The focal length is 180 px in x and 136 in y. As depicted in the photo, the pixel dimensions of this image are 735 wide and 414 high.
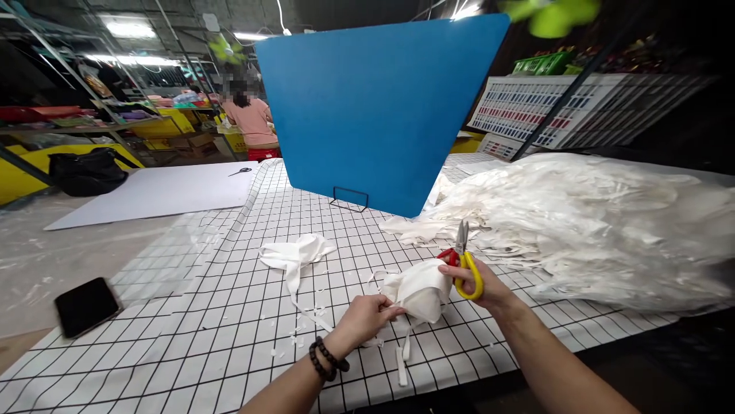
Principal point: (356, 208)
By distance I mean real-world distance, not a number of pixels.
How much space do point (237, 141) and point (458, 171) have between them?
3.455 metres

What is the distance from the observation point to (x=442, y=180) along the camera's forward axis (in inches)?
29.67

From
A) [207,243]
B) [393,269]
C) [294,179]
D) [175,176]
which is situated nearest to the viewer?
[393,269]

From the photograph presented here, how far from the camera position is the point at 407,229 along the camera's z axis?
1.967 feet

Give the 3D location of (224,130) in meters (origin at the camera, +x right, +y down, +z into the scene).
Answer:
(-1.551, -1.220, 2.118)

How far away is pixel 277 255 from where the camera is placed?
508mm

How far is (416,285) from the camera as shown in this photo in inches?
12.87

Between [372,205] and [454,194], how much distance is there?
0.967 feet

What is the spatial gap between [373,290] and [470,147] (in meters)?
1.898

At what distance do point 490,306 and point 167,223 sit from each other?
3.103 feet

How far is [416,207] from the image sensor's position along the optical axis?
24.17 inches

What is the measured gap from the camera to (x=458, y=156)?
1.278 m

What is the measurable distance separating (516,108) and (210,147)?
3804mm

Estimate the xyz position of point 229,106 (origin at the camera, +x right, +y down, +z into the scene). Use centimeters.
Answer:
(-122.5, -131.1, 174.3)

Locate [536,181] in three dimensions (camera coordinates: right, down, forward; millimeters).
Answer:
(587, -117, 587)

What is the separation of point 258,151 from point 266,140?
0.345m

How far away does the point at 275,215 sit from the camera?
0.665m

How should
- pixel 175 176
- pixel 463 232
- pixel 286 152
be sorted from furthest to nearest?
pixel 175 176 → pixel 286 152 → pixel 463 232

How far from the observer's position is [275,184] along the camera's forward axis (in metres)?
0.861

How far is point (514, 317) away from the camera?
264mm

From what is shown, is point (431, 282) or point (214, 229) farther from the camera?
point (214, 229)

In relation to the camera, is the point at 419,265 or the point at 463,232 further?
the point at 419,265

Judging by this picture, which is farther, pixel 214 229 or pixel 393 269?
pixel 214 229
